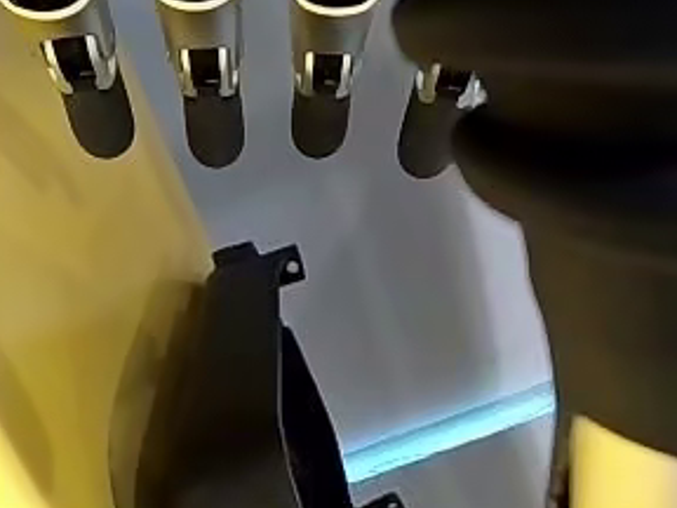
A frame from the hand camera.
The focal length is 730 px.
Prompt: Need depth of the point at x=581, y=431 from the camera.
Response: 0.070 m.

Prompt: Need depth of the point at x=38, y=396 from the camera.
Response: 0.158 m.

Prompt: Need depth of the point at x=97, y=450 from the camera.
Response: 0.177 m.

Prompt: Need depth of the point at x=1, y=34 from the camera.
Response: 0.220 m.

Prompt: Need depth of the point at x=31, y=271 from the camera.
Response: 0.178 m.

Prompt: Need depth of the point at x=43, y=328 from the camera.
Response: 0.173 m.

